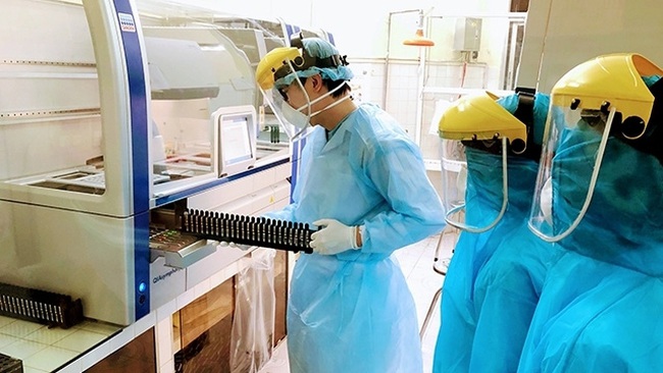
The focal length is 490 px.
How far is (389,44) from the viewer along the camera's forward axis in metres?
4.32

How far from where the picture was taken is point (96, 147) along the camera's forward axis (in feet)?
4.76

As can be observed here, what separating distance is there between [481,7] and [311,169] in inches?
134

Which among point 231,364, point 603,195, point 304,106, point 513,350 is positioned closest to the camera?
point 603,195

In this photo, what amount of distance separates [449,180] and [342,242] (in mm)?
359

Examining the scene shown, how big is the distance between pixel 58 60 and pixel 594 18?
4.91 ft

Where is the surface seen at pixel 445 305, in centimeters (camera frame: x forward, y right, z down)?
(107, 25, 26)

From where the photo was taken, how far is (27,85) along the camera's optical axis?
142 centimetres

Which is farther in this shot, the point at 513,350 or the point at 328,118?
the point at 328,118

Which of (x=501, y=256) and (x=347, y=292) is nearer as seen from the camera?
(x=501, y=256)

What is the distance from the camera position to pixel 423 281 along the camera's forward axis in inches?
140

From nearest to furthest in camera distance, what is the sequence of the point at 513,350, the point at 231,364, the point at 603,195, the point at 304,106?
1. the point at 603,195
2. the point at 513,350
3. the point at 304,106
4. the point at 231,364

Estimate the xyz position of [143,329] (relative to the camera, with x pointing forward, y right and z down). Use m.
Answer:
(1.39, -0.54, 0.41)

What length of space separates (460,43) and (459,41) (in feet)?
0.07

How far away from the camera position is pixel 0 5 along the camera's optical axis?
135cm

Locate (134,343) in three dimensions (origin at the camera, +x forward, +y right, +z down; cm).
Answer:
(146, -59, 47)

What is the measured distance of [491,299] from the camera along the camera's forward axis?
89 cm

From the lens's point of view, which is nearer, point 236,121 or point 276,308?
point 236,121

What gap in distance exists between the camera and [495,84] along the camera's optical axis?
14.2 feet

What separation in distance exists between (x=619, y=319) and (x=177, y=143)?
155 cm

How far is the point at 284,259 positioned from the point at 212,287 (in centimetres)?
68

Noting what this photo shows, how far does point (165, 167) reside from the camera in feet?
5.16

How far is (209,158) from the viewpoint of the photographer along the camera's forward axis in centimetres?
169
